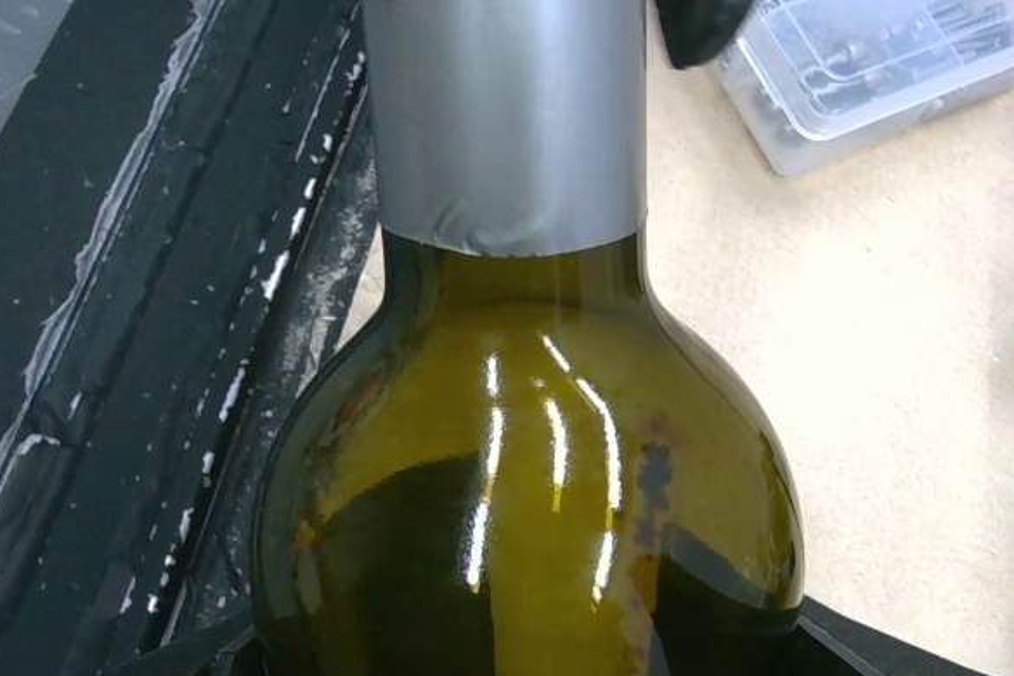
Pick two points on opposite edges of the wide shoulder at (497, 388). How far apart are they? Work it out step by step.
Actual size ≈ 5.4 cm
Opposite edges: (307, 388), (747, 388)
Size in pixels = 747 − 307 = 440 px
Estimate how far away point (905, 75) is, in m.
0.281
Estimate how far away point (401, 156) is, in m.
0.077
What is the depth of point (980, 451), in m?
0.276
